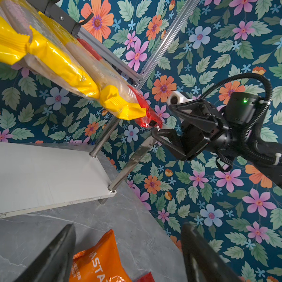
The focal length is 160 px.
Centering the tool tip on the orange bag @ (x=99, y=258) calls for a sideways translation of 7.2 centimetres to the left.
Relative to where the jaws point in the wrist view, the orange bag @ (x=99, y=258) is 29.2 centimetres down.
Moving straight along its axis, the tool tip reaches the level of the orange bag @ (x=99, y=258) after 14.3 centimetres.
